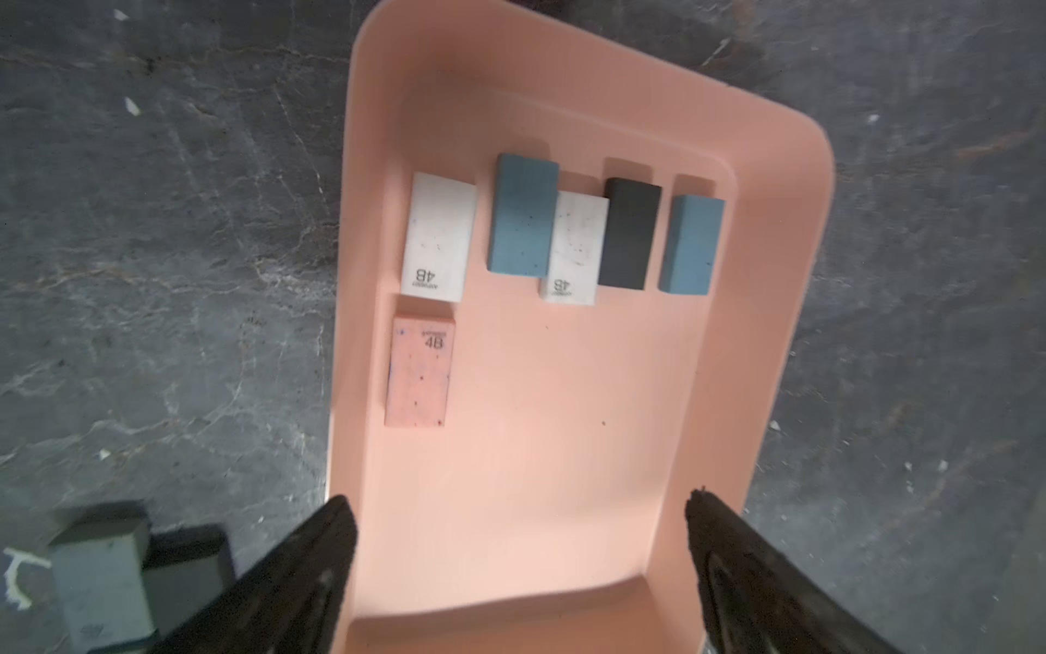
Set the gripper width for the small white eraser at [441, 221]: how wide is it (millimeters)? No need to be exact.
23 mm
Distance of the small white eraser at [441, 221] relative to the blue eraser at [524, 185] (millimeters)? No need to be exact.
35 mm
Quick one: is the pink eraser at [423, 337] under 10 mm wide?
nope
